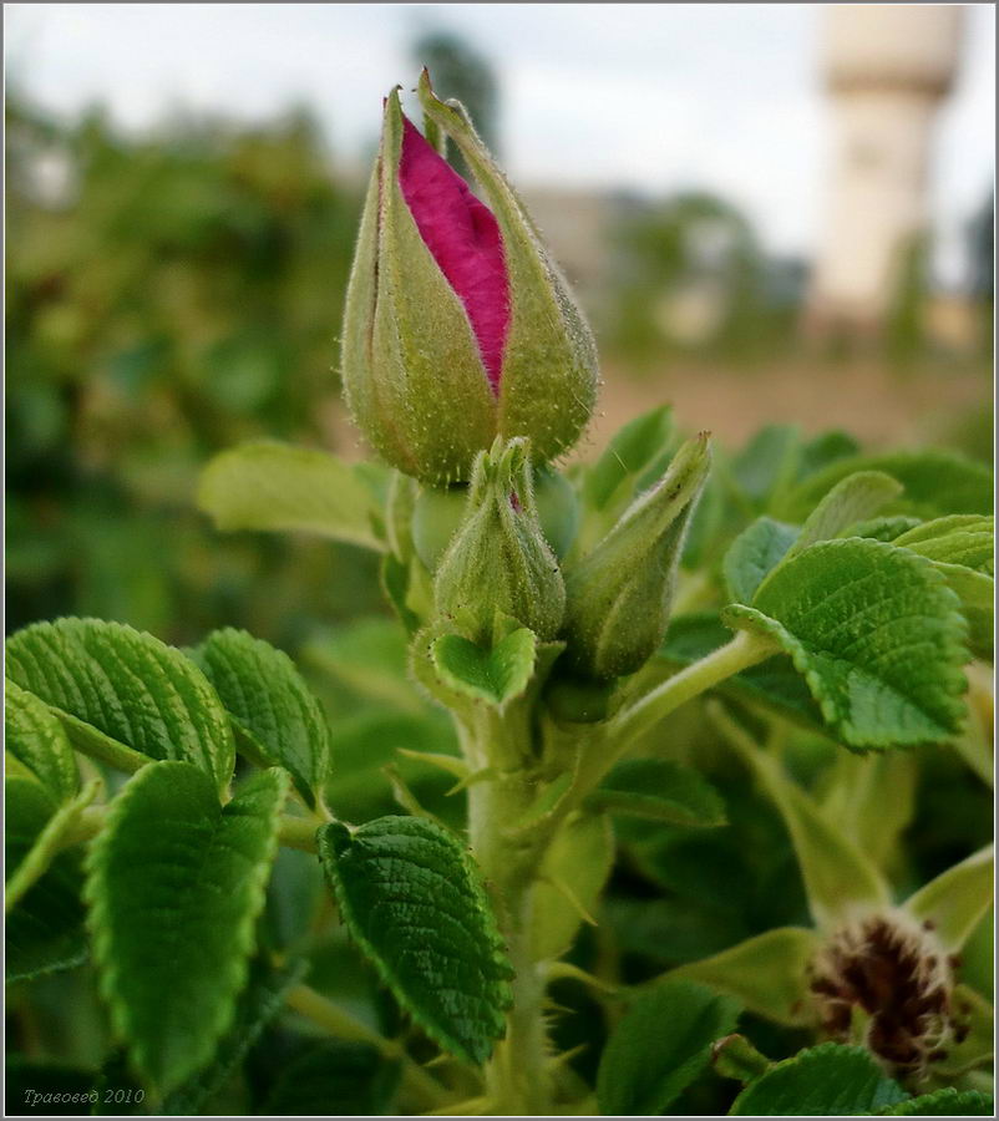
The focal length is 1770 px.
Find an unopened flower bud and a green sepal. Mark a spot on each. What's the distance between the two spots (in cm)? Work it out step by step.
Unopened flower bud: at (459, 313), depth ≈ 14.3 cm
Green sepal: at (535, 309), depth ≈ 14.3 cm
Gap in the image plane ≈ 0.6 cm
Depth gap = 14.3 − 14.3 = 0.0 cm
Total distance = √(gap in the image plane² + depth gap²) = √(0.6² + 0.0²) = 0.6 cm
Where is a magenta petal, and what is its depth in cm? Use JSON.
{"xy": [459, 242], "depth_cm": 14.6}
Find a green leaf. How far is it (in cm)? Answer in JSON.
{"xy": [178, 911], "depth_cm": 12.2}
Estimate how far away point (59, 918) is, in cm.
14.4
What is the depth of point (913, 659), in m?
0.13
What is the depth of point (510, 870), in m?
0.15
